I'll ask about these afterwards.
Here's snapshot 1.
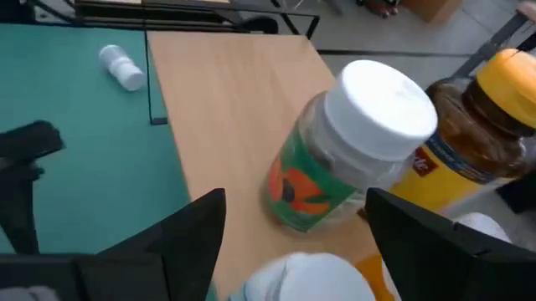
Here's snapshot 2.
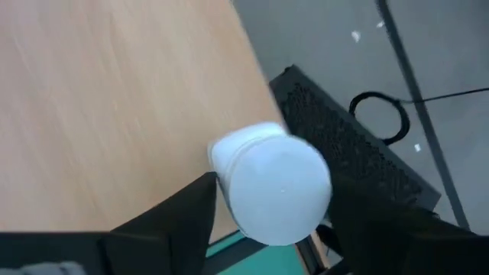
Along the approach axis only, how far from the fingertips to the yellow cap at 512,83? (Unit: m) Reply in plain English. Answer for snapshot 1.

Approximately 0.041 metres.

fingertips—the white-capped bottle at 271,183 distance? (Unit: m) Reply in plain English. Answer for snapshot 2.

Roughly 0.017 metres.

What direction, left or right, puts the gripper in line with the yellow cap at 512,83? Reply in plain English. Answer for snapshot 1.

My answer: right.

